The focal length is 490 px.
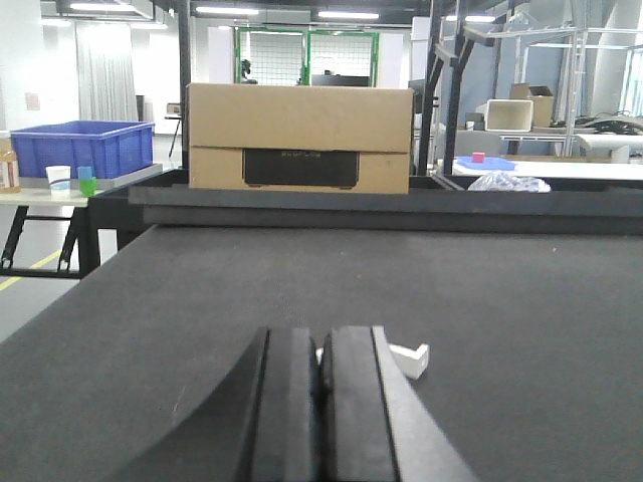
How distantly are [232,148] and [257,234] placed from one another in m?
0.19

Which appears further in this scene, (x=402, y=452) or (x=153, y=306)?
(x=153, y=306)

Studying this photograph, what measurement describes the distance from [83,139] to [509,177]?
145.9 centimetres

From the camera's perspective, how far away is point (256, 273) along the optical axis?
2.565ft

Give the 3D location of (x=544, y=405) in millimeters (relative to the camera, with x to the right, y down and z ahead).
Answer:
(209, 168, 452)

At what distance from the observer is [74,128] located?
6.514 ft

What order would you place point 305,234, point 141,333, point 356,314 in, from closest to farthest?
1. point 141,333
2. point 356,314
3. point 305,234

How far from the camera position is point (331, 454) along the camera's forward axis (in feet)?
0.25

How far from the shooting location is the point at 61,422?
424 millimetres

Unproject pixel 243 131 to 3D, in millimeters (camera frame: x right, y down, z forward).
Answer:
(-138, -181, 1031)

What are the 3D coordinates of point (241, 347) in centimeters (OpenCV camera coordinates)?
(-7.6, 14.3, 55.0)

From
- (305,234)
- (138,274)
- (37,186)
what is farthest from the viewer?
(37,186)

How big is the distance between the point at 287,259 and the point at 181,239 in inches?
9.73

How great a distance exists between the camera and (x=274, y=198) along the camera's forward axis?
3.381 feet

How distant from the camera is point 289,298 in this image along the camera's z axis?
0.69 m

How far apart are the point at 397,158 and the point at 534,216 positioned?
30.4 cm

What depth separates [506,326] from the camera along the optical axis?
60.8 centimetres

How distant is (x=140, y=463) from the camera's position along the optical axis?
0.07 m

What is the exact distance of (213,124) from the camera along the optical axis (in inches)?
40.57

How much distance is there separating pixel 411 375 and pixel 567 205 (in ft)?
2.27

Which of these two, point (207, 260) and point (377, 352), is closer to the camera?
point (377, 352)

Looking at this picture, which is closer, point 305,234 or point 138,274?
point 138,274

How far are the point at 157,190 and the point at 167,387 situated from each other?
2.052 ft
